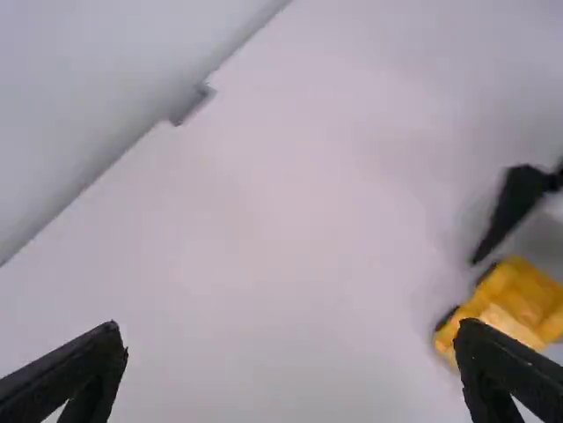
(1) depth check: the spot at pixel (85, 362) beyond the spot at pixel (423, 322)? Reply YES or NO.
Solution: NO.
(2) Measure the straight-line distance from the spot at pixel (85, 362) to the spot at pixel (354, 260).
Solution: 25.0 centimeters.
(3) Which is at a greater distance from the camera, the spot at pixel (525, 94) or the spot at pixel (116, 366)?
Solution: The spot at pixel (525, 94).
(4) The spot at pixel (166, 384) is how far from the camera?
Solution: 29.5 centimeters.
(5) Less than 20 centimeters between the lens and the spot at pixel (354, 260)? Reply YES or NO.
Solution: NO.
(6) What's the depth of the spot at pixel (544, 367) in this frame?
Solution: 6.5 centimeters.
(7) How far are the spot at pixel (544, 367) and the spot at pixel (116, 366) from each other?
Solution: 9.9 centimeters.
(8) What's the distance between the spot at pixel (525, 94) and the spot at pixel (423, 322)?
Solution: 24.7 centimeters.
